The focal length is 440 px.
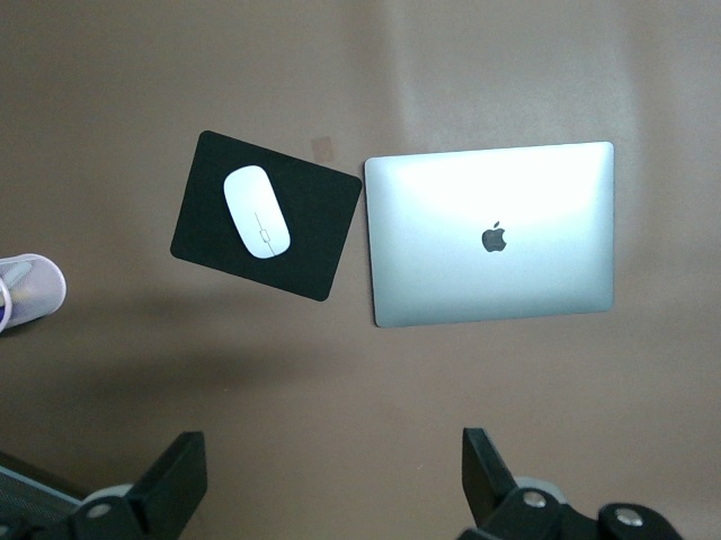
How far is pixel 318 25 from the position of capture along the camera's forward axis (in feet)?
1.656

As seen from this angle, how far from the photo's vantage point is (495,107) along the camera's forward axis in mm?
518

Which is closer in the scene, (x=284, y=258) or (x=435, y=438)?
(x=284, y=258)

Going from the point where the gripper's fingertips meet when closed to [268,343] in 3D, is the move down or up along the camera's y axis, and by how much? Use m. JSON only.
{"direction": "down", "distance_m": 0.026}

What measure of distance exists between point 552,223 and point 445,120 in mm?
181

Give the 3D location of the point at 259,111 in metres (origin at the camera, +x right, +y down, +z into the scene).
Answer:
(-0.124, -0.195, 0.519)

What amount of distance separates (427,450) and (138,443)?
389mm

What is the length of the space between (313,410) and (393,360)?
12.5 cm

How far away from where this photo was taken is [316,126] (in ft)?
1.711

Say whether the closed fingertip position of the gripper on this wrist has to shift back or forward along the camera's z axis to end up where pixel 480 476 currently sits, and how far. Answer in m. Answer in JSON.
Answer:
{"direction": "back", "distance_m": 0.040}

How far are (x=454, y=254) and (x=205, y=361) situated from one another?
0.347 meters

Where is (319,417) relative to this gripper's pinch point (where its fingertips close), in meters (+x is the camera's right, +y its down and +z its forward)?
(-0.049, 0.127, 0.412)

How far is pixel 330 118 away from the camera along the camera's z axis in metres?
0.520

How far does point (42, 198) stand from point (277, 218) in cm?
29.6

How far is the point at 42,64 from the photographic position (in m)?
0.510

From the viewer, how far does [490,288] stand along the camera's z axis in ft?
1.791

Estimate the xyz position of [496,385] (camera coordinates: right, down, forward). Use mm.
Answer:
(173, 145, 570)

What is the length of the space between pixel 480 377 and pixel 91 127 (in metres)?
0.574

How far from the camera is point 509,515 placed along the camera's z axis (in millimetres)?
99

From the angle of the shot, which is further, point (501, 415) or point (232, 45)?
point (501, 415)

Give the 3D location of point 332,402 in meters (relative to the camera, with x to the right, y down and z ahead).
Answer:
(-0.041, 0.167, 0.573)

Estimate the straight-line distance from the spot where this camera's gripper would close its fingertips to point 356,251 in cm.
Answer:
39.0

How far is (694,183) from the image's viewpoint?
531 mm

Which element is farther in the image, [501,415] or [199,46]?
[501,415]

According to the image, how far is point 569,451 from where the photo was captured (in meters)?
0.584
